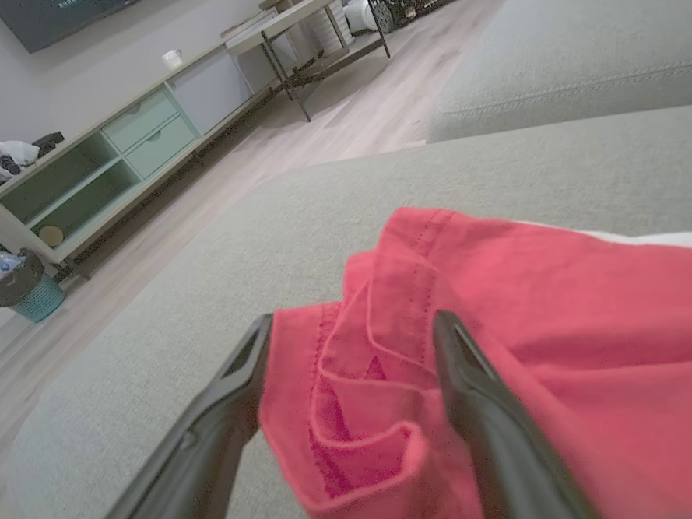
Q: is the spot at (33,310) more distant from the lens than the spot at (237,83)
A: no
Q: Quick one: depth of the spot at (531,150), in m? Round it.
A: 0.3 m
Q: How much more remote from the camera is the spot at (159,193) than the spot at (215,190), in m? Round it.
A: 0.4 m
Q: Which is farther away in this picture, the spot at (627,110) or the spot at (468,397)?
A: the spot at (627,110)
Q: Please give distance of the spot at (159,193) from the spot at (215,190). Measure in m. Round it.
A: 0.6 m
Q: Measure the straight-line distance from the spot at (627,110) to the spot at (33,310). Measure in m. Round it.
A: 2.1 m
